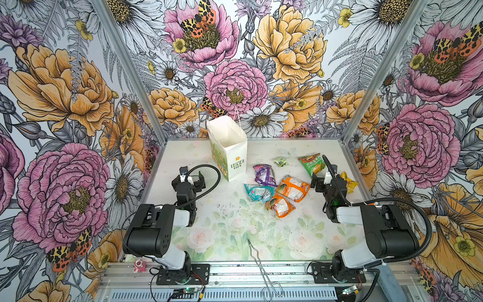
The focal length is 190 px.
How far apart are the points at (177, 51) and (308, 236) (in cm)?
102.1
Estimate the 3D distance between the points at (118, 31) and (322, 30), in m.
0.855
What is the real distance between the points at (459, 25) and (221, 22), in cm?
81.3
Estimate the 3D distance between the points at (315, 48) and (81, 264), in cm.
124.3
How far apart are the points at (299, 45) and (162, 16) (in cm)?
58.6
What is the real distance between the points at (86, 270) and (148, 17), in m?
0.978
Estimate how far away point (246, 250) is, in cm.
81.8
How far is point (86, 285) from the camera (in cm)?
67.5
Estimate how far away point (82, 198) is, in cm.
66.0
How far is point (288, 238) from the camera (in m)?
0.847
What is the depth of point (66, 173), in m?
0.599
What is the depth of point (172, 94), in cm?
102.6
